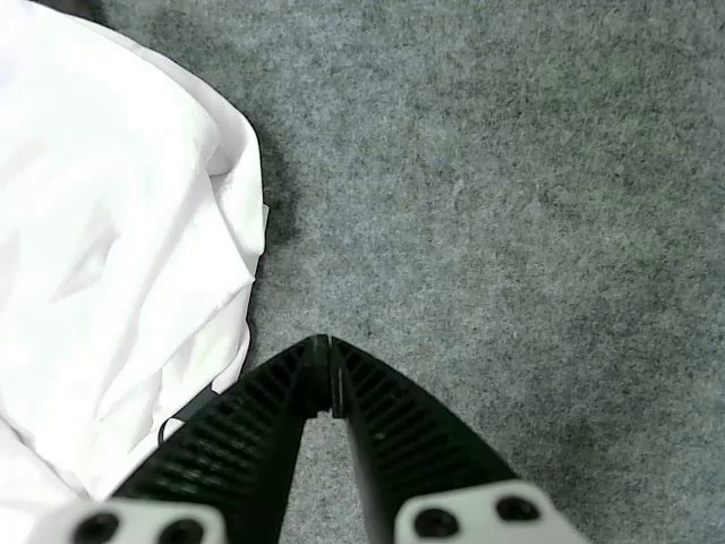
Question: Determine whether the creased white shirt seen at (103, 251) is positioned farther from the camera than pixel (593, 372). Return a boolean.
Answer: false

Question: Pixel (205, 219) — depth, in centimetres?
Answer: Pixel (205, 219) sits about 19.4 centimetres away.

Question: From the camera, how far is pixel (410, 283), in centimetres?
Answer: I'd say 23.3 centimetres.

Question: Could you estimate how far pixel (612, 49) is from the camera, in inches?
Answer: I'd say 8.2 inches.

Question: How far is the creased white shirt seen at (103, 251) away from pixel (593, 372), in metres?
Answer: Approximately 0.221 metres.

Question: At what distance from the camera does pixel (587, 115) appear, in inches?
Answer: The camera is 8.5 inches from pixel (587, 115).

